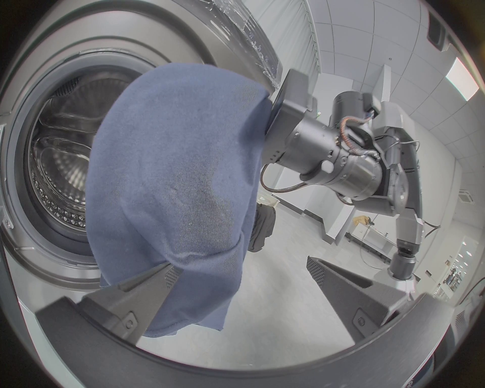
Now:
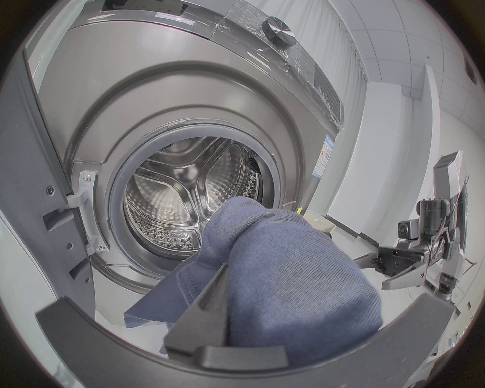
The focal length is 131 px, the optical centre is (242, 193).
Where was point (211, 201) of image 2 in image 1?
hidden
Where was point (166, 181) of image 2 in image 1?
[85, 153]
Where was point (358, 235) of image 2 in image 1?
[303, 212]
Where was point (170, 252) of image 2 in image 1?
[81, 232]
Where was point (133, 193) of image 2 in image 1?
[52, 170]
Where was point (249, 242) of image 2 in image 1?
moved
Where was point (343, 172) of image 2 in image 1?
hidden
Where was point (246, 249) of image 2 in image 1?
moved
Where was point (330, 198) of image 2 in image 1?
[275, 178]
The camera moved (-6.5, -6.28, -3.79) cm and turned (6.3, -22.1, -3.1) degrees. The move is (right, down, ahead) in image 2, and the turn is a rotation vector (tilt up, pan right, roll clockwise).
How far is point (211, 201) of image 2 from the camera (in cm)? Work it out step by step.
Same point in image 1: hidden, so can't triangulate
Depth by eye ≈ 52.8 cm
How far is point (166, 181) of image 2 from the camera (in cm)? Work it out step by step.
Same point in image 1: (85, 153)
Lens distortion: too large to triangulate
Depth by eye ≈ 41.9 cm
